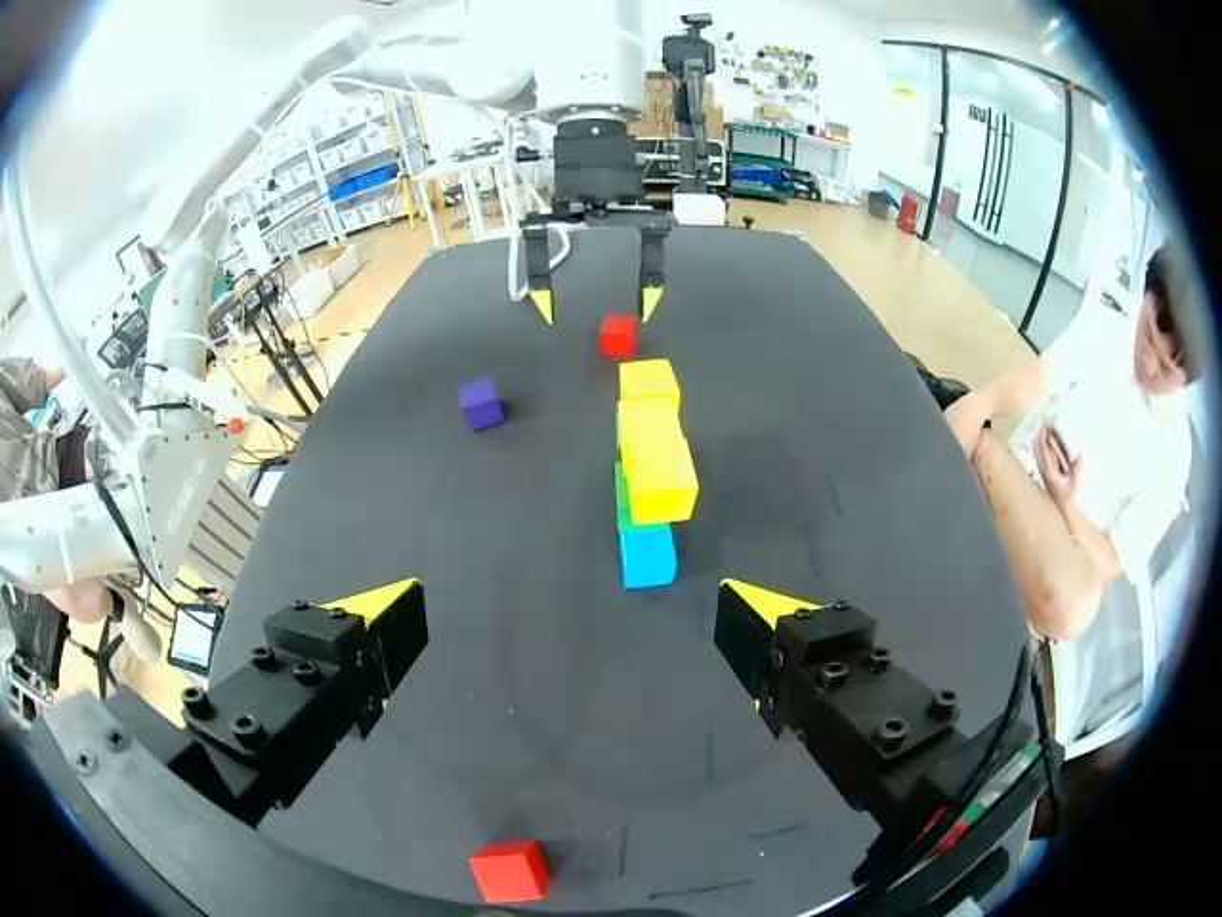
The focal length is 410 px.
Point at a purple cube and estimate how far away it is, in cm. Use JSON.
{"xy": [478, 396], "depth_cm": 32.2}
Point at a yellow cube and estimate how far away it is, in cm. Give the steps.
Location: (642, 377)
Edge pixels: (621, 386), (676, 386)
Size in pixels = 676 - 621 = 55 px
Actual size: about 3.1 cm
Distance from the camera = focal length * actual size / size in pixels = 410 * 3.1 / 55 = 23.1 cm
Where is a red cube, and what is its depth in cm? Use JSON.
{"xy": [617, 333], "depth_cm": 36.7}
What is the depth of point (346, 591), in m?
0.244
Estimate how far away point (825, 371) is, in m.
0.349
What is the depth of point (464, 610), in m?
0.234
